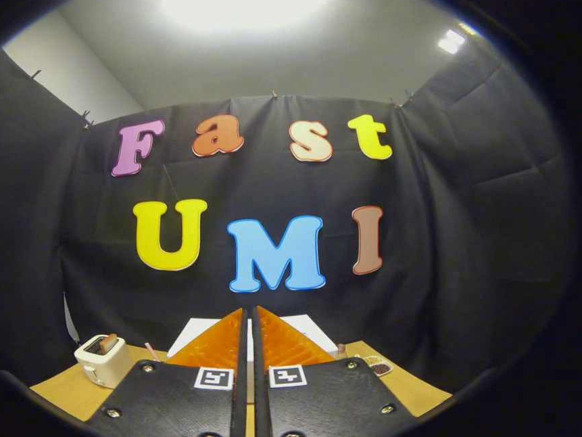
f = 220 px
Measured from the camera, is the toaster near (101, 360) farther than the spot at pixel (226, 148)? no
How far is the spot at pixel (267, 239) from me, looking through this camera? 76.8 cm
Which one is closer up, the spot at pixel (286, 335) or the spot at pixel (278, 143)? the spot at pixel (286, 335)
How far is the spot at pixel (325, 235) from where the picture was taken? 79.8 cm
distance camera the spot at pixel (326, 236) 79.8 cm
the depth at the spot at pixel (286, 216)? 79.3 cm
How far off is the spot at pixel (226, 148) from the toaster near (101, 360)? 98.1 cm
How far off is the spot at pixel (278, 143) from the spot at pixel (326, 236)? 46.5 cm
